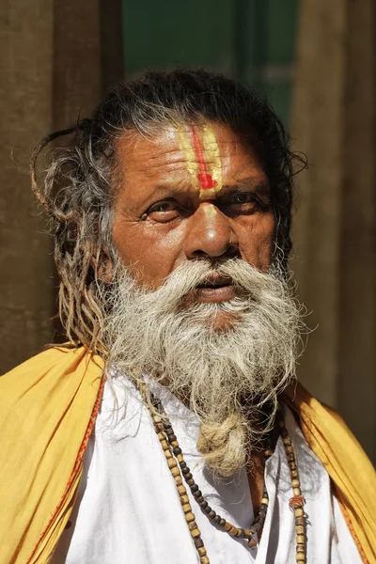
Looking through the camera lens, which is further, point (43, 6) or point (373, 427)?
point (373, 427)

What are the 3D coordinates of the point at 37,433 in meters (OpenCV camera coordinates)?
(-0.35, 0.35, 1.99)

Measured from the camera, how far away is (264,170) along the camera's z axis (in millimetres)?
2447

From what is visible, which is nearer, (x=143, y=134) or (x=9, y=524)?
(x=9, y=524)

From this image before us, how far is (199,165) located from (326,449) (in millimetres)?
848

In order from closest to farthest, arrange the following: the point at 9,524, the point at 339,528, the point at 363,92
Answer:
the point at 9,524 < the point at 339,528 < the point at 363,92

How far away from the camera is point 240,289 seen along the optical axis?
2246mm

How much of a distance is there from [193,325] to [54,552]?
642mm

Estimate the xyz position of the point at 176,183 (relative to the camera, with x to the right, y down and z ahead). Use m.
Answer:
(-0.03, -0.25, 2.25)

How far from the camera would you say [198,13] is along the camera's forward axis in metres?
4.77

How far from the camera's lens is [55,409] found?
2047 millimetres

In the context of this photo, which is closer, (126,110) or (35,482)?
(35,482)

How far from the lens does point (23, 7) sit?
2408 millimetres

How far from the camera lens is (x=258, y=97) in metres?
2.61

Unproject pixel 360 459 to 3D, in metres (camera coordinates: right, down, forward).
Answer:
(0.47, 0.48, 2.37)

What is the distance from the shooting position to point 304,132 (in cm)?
423

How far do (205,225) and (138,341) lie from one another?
0.35 meters

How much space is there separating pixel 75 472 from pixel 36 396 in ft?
0.69

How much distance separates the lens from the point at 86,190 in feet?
7.95

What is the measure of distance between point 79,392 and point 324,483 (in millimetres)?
729

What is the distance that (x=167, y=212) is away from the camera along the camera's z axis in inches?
89.7

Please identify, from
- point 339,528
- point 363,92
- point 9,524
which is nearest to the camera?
point 9,524

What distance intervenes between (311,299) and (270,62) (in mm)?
1516
